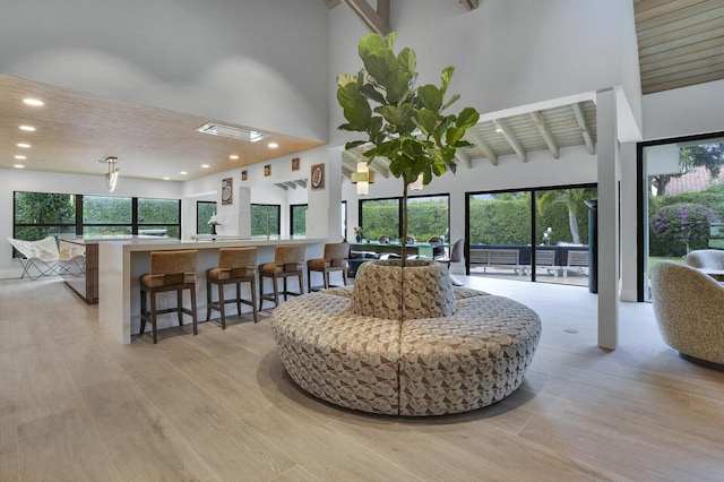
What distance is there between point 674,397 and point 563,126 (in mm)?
5858

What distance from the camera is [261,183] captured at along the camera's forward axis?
7762mm

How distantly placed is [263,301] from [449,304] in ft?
10.6

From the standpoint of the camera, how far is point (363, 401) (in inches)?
84.8

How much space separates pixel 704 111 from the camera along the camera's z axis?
4.86 metres

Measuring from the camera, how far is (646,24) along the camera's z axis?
444 centimetres

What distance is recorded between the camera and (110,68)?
12.9 ft

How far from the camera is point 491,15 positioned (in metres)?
4.24

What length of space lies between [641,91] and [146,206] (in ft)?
37.1

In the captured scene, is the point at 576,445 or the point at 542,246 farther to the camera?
the point at 542,246

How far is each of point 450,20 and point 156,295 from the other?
4879 millimetres

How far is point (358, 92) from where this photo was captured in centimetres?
253

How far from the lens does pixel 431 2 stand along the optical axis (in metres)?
4.84

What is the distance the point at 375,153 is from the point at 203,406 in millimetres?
1994

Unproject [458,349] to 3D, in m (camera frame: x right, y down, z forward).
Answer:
(0.54, 0.60, 2.03)

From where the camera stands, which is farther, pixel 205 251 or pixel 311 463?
pixel 205 251

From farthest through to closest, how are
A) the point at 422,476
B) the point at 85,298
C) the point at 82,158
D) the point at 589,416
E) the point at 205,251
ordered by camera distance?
the point at 82,158 → the point at 85,298 → the point at 205,251 → the point at 589,416 → the point at 422,476

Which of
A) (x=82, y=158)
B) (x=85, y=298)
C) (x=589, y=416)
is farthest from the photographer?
(x=82, y=158)

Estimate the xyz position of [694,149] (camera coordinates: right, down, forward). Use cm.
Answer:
(466, -128, 513)

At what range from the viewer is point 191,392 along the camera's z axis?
2506 millimetres

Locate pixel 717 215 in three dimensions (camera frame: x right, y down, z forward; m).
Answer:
(4.82, -0.34, 4.96)

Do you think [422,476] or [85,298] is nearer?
[422,476]

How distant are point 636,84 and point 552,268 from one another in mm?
4088
